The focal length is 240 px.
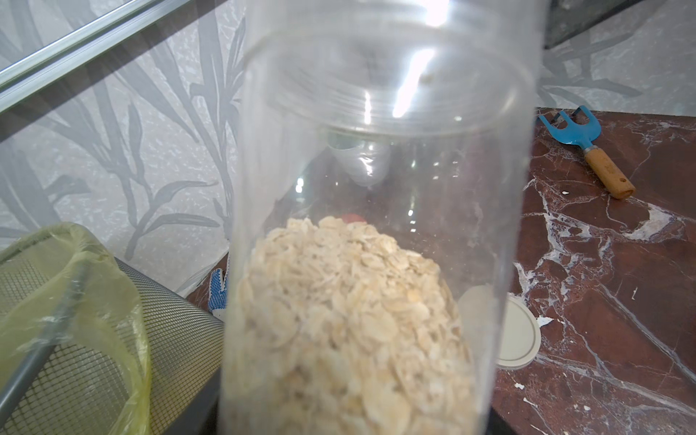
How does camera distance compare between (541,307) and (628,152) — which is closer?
(541,307)

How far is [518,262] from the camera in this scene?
34.7 cm

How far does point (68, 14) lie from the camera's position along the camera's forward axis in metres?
0.338

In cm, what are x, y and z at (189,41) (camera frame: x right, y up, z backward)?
(-28.3, 29.5, -43.9)

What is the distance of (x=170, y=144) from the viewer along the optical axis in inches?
18.37

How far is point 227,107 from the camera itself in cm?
51.6

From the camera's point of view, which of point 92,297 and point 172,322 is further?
point 172,322

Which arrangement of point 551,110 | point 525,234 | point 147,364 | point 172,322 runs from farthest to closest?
point 551,110 > point 525,234 > point 172,322 > point 147,364

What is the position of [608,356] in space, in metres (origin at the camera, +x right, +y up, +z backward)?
(0.280, -0.140, -0.260)

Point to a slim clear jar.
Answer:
(377, 188)

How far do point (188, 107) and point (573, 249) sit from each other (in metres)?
0.670

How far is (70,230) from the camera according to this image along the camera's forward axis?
0.721 ft

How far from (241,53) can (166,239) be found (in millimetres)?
395

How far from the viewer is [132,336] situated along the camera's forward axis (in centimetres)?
18.6

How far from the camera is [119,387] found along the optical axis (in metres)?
0.168

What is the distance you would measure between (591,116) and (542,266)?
0.289 metres

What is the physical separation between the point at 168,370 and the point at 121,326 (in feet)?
0.218

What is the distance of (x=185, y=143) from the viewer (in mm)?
482
